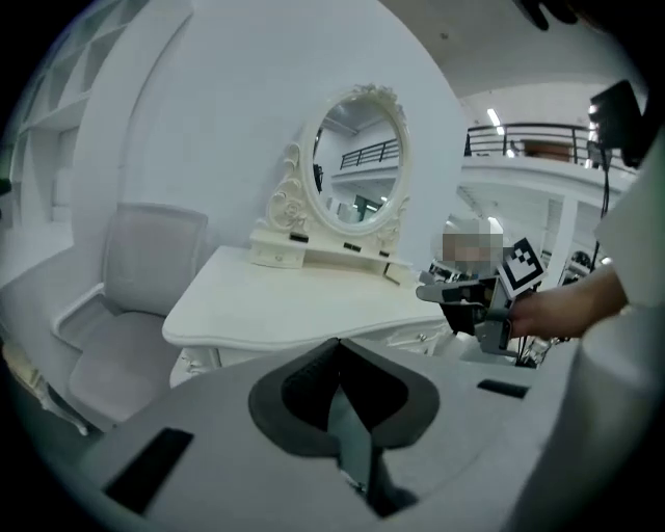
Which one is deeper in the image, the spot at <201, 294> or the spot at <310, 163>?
The spot at <310, 163>.
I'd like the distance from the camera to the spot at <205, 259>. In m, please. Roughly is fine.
0.51 meters.
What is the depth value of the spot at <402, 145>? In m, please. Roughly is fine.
0.64 meters.
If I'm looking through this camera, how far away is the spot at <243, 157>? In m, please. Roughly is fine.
0.45 meters.
